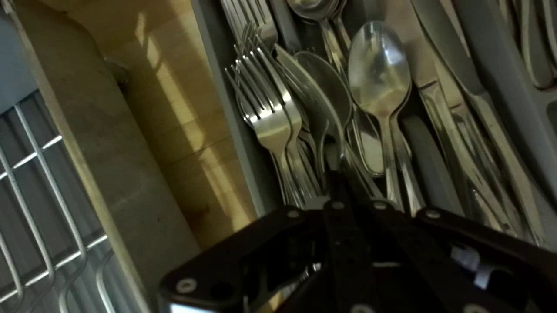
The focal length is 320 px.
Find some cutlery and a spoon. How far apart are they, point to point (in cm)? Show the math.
Cutlery: pixel (437, 27), depth ≈ 23.0 cm
Spoon: pixel (380, 79), depth ≈ 21.5 cm
Gap in the image plane ≈ 6.2 cm
Depth gap = 23.0 − 21.5 = 1.5 cm
Straight-line distance = √(gap in the image plane² + depth gap²) = √(6.2² + 1.5²) = 6.4 cm
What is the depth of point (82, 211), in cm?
25.3
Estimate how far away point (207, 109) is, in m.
0.28
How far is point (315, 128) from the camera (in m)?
0.23
